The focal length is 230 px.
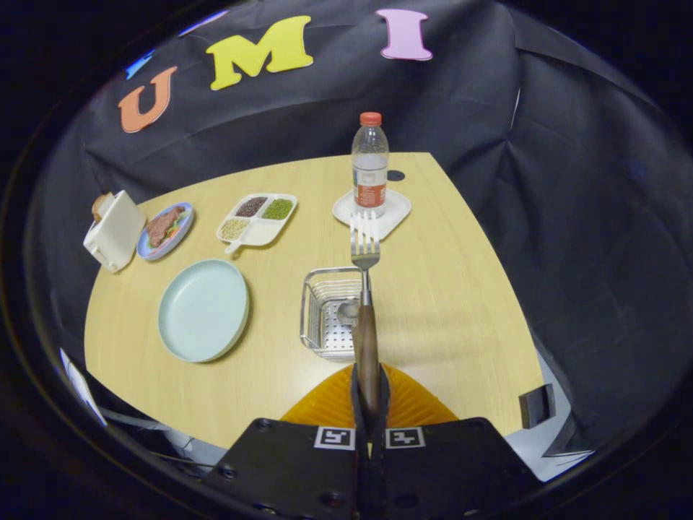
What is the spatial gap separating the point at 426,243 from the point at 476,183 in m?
0.61

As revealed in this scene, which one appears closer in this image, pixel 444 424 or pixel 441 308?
pixel 444 424

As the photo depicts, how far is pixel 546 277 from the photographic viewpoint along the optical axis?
59.4 cm

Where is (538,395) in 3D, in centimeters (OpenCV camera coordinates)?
(23.6, 20.1, 16.3)

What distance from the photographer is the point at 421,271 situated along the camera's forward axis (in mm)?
342

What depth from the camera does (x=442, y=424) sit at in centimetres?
5.8

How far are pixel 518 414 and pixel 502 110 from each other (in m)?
0.92

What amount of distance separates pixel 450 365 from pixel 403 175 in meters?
0.49

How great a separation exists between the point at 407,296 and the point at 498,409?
0.23 metres

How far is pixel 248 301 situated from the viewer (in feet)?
1.15

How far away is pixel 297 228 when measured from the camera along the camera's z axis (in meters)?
0.45

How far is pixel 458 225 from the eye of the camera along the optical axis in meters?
0.40

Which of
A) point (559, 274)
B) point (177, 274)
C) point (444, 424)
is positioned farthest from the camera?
point (559, 274)

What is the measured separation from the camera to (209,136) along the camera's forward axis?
587 mm

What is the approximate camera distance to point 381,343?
0.911ft

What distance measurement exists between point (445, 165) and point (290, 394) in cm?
87.9

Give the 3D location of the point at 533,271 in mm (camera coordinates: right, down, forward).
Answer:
(688, 48, 659)

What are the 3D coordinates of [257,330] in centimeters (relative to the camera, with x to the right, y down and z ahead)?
(-13.6, 11.8, 31.6)

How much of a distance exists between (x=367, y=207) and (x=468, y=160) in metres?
0.58

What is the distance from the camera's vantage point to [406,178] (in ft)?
1.72

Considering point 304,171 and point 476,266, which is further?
point 304,171

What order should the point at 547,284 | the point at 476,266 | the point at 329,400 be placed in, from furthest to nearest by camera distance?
the point at 547,284 > the point at 476,266 > the point at 329,400

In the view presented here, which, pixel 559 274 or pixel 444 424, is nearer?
pixel 444 424
